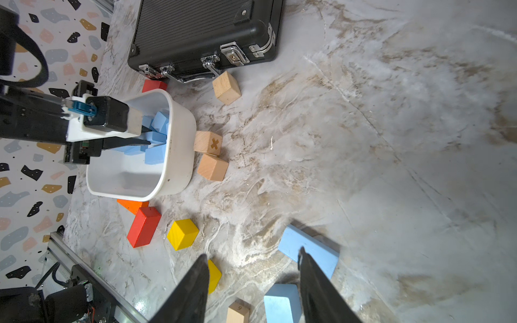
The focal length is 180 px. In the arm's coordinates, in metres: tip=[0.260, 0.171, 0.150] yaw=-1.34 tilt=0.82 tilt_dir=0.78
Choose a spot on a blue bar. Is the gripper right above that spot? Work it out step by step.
Blue bar: at (321, 257)
Where the gripper would land: (312, 229)
Gap right in the image ≈ 0.011 m
Gap up in the image ≈ -0.023 m
Image right, in the arm's axes = (cos(yaw), sin(yaw)) = (cos(-1.34), sin(-1.34)) = (0.229, -0.973)
Image up, in the arm's axes = (-sin(yaw), cos(yaw)) = (0.973, 0.229)
Move = gap right · image right + gap up · image up = 0.011 · (0.229, -0.973) + (-0.023) · (0.973, 0.229) = (-0.020, -0.016) m
New position = tip + move = (0.260, 0.171) + (-0.020, -0.016) = (0.240, 0.155) m
Length of the move = √((-0.020)² + (-0.016)²) = 0.026 m
Lined up (within 0.02 m)? 0.026 ≥ 0.02, so no
